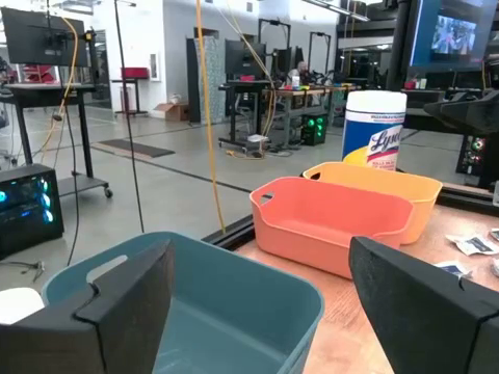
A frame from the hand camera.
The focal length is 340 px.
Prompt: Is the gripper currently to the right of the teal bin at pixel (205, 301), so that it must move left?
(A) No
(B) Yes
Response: (B) Yes

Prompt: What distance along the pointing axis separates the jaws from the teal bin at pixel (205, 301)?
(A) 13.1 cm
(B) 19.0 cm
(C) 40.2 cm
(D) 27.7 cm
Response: (B) 19.0 cm

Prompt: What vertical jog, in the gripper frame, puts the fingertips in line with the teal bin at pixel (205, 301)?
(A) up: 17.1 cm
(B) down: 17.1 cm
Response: (B) down: 17.1 cm

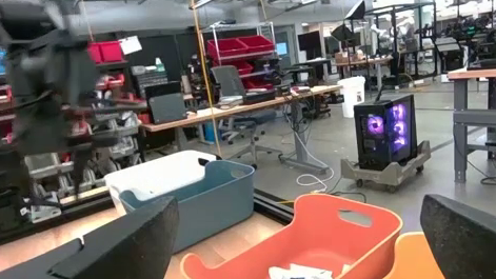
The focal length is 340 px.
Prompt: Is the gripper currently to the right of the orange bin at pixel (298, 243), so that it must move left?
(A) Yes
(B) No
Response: (B) No

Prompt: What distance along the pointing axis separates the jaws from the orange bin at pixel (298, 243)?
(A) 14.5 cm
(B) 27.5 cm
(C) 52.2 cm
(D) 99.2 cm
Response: (B) 27.5 cm

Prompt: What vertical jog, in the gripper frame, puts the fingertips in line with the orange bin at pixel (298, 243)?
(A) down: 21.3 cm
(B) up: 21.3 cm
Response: (A) down: 21.3 cm

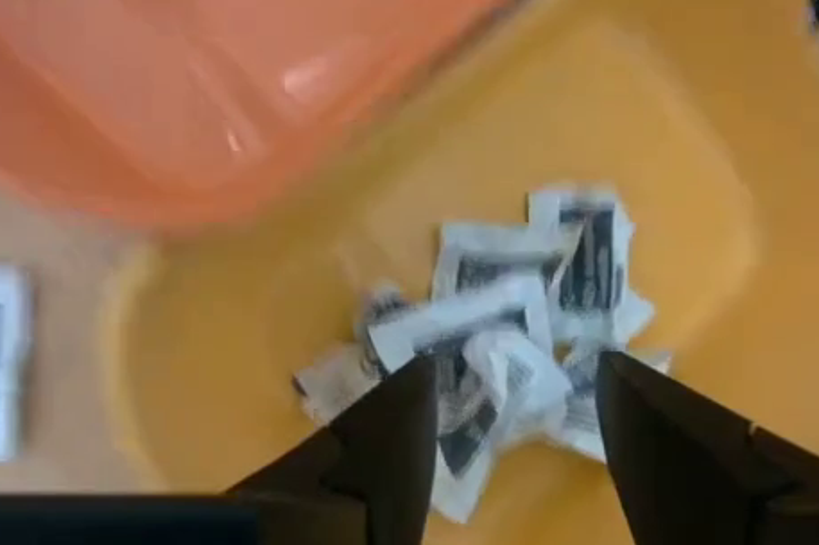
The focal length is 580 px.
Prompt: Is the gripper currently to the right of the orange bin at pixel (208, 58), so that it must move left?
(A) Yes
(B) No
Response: (A) Yes

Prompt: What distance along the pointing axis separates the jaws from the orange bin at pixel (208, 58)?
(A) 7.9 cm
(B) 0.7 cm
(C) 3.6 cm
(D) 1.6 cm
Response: (A) 7.9 cm

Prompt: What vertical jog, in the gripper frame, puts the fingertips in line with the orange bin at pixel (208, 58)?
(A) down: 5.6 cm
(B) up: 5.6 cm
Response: (B) up: 5.6 cm

